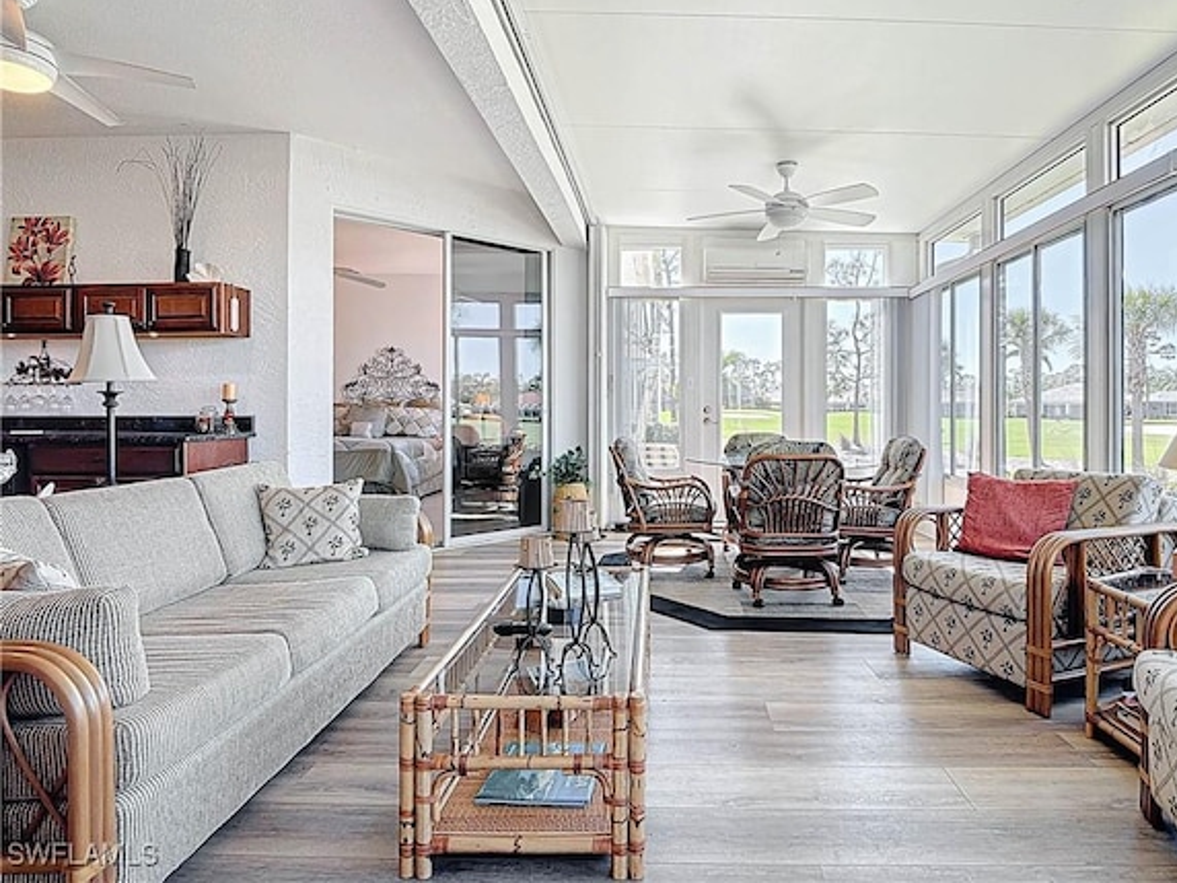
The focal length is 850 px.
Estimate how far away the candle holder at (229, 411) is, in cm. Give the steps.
Endpoints: (229, 382), (229, 434)
True size ≈ 32.1 cm
Apparent size = 434 - 382 = 52 px
Depth = focal length * true size / apparent size = 850 * 32.1 / 52 = 524.7 cm
